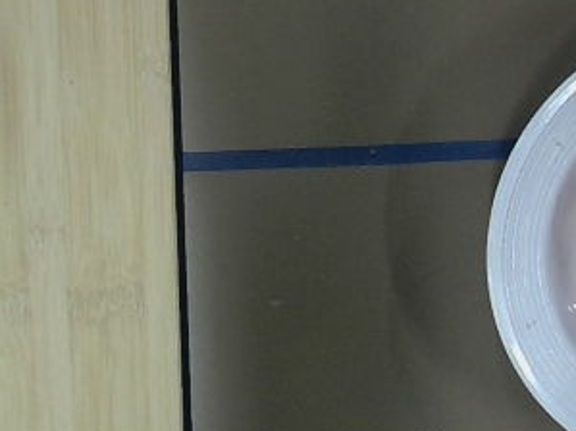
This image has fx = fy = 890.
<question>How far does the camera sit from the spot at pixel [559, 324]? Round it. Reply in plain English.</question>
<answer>The depth is 18 inches.</answer>
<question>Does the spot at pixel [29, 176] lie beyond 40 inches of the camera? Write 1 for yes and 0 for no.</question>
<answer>0</answer>
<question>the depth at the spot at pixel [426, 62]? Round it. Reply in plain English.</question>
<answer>Approximately 18 inches.</answer>
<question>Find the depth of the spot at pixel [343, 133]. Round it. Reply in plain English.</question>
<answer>Roughly 18 inches.</answer>
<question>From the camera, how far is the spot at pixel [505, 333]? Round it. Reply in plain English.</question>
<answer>Roughly 17 inches from the viewpoint.</answer>
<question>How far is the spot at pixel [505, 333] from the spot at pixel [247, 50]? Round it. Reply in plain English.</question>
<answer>Looks like 7 inches.</answer>
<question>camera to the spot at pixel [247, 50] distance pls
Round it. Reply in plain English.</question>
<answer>Roughly 17 inches.</answer>
